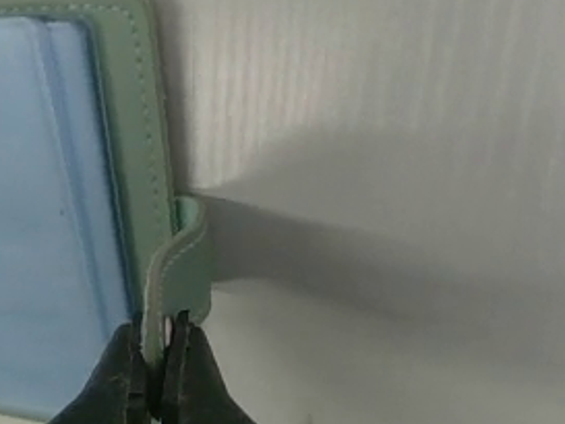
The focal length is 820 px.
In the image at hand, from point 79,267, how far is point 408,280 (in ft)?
0.220

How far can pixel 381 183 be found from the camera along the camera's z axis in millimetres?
154

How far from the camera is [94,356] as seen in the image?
176 millimetres

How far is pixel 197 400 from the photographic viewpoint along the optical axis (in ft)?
0.341

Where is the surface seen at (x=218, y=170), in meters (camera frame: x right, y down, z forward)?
(-0.013, -0.008, 0.162)

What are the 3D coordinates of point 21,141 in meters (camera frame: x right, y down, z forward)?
(-0.052, -0.014, 0.159)

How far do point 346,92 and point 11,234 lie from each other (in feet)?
0.251

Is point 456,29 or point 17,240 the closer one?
point 456,29

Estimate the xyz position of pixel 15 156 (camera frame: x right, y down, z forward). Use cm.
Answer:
(-5.4, -1.1, 16.1)

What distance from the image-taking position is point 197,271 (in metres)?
0.162

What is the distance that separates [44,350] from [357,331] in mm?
70

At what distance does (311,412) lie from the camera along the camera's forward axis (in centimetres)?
17.8

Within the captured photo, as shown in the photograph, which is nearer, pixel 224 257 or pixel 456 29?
pixel 456 29

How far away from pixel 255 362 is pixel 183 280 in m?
0.032

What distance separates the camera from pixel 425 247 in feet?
0.512

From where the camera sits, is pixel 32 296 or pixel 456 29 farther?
pixel 32 296

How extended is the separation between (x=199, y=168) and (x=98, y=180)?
0.067 ft

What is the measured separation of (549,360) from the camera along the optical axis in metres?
0.158

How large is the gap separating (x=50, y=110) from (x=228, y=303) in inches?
2.15

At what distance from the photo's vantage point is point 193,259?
0.524ft

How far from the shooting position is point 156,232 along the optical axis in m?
0.164
